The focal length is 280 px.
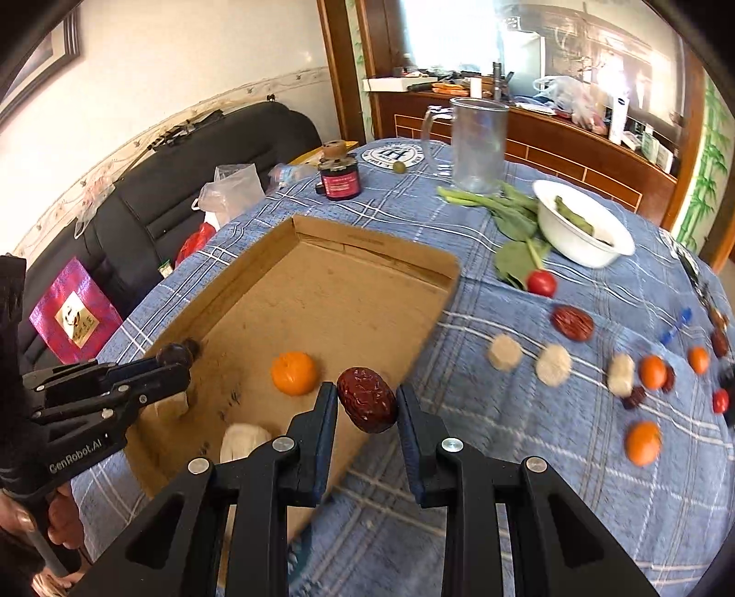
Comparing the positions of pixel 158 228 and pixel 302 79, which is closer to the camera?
pixel 158 228

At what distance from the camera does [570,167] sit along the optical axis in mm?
582

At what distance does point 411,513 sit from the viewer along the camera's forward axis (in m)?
0.147

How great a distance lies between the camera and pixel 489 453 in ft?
0.538

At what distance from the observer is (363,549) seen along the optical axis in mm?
134

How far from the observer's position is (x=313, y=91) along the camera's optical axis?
1.159 meters

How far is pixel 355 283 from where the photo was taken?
0.278 meters

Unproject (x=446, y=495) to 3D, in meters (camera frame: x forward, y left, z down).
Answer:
(0.061, -0.022, 0.047)

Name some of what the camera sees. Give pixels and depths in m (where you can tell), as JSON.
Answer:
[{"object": "white bowl", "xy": [584, 225], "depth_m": 0.259}, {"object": "red date", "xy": [368, 398], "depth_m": 0.112}, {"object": "clear jug", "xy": [478, 147]}, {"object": "red tomato", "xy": [542, 283], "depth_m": 0.226}, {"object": "dark jar", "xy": [340, 177], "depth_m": 0.369}, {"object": "black sofa", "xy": [184, 184], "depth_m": 0.829}]

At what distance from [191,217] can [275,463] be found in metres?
1.112

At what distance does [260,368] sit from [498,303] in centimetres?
22.1

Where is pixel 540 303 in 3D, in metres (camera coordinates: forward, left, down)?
(0.229, -0.168, -0.013)

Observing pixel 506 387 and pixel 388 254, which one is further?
pixel 388 254

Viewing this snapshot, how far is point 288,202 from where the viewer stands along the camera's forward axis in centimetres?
39.6

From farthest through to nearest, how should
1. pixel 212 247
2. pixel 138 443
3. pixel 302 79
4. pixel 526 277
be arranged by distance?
pixel 302 79, pixel 212 247, pixel 526 277, pixel 138 443

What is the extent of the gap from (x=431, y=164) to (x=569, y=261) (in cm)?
23.3

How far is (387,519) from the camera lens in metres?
0.146

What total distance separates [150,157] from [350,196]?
0.999 meters
